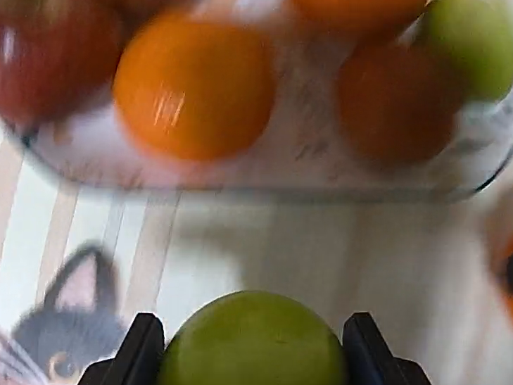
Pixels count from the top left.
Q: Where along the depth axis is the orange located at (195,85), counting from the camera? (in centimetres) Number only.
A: 14.6
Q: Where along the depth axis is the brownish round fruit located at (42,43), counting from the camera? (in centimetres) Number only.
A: 12.9
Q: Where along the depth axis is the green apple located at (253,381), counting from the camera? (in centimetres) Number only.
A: 8.7
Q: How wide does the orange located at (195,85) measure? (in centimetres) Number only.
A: 6.1
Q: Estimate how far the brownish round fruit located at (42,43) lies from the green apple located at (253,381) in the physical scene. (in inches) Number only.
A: 4.9
